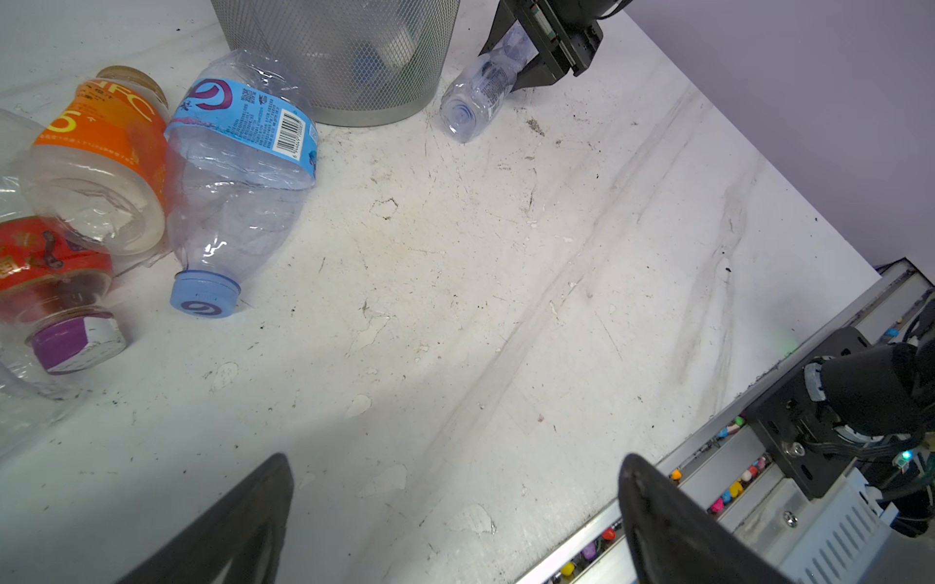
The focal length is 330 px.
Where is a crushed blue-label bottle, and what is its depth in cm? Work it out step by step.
Position in the image: (237, 177)
Edge pixels: (240, 49), (243, 279)
Apparent size = sqrt((243 - 240)^2 + (279 - 49)^2) = 230 px
Real size ≈ 17.0 cm
Depth = focal length * real size / apparent size = 330 * 17.0 / 230 = 24.4 cm
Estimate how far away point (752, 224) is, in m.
0.401
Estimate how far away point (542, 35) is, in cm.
29.8
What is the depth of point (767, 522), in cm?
24.5
